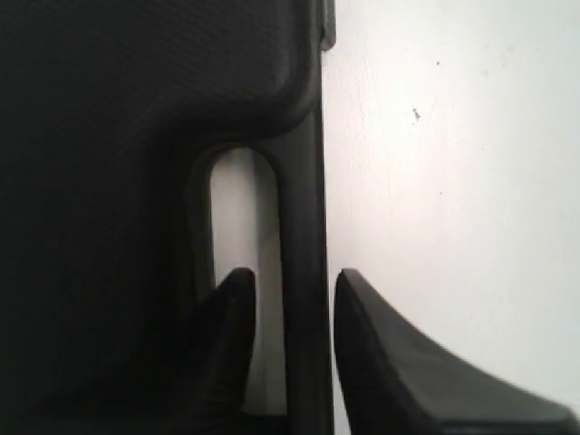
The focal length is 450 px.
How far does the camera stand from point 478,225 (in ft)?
0.563

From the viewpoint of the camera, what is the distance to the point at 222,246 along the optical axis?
17.4cm

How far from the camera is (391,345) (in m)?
0.078

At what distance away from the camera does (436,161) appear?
17.0 cm

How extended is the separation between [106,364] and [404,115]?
0.129m

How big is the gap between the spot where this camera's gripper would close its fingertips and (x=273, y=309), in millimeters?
52

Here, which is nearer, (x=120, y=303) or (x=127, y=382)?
(x=127, y=382)

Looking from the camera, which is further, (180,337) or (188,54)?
(188,54)

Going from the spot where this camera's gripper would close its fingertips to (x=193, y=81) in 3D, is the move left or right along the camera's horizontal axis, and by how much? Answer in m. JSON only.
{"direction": "left", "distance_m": 0.024}

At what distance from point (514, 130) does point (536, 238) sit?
0.042m

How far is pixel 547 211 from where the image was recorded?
170 millimetres

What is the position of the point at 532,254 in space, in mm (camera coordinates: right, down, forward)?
(93, 21, 172)

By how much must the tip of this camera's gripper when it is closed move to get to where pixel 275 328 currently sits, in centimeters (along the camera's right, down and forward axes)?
(-0.7, 1.6, 5.1)

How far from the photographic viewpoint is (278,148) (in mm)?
119

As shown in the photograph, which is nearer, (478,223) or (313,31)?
(313,31)

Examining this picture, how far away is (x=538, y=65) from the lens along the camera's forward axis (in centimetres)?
16.7

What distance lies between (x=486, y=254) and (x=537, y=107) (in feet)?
0.190

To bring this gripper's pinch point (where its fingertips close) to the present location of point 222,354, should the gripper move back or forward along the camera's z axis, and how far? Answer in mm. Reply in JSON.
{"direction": "back", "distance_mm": 45}

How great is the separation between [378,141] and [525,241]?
0.067 m

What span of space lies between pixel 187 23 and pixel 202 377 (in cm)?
8.0

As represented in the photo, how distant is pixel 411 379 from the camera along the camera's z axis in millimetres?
66

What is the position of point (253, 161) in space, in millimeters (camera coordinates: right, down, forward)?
(-14, -15, 171)

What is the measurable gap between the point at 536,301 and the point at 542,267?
0.013 m

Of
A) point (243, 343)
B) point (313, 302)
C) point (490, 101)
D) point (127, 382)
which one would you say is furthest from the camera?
point (490, 101)

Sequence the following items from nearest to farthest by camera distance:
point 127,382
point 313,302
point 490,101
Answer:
point 127,382
point 313,302
point 490,101

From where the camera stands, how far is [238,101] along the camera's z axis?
0.105 meters

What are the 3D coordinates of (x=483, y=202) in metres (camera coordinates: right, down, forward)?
(0.074, 0.001, 0.171)
